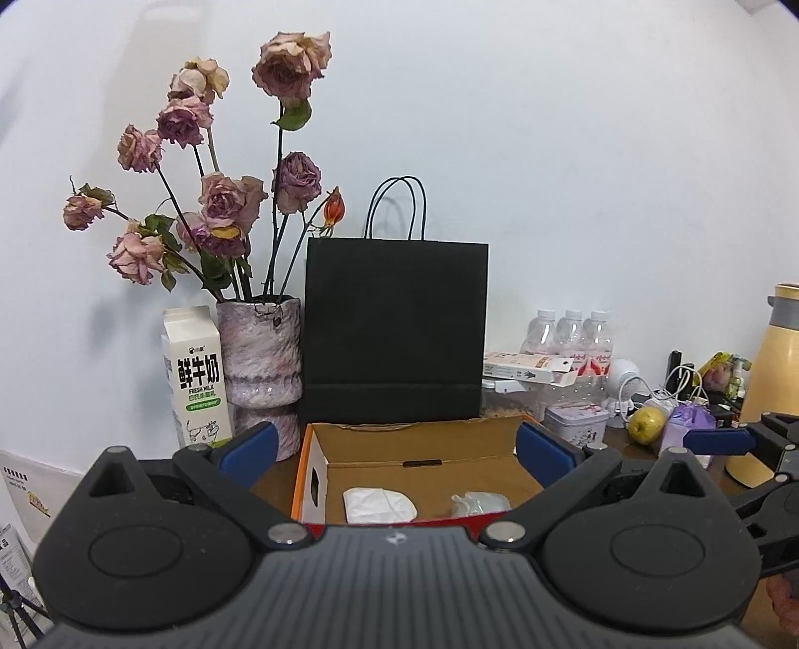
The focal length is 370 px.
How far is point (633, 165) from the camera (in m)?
0.64
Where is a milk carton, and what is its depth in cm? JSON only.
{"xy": [193, 350], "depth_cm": 43.0}
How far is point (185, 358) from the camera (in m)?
0.42
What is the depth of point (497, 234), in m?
0.62
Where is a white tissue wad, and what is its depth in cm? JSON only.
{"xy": [364, 503], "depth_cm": 40.8}
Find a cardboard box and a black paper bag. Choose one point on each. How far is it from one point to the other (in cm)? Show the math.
Cardboard box: pixel (434, 461), depth ≈ 53.7 cm
Black paper bag: pixel (395, 314), depth ≈ 51.0 cm
Gap in the image plane ≈ 22.6 cm
Depth gap = 53.7 − 51.0 = 2.7 cm
Total distance = √(gap in the image plane² + depth gap²) = √(22.6² + 2.7²) = 22.8 cm
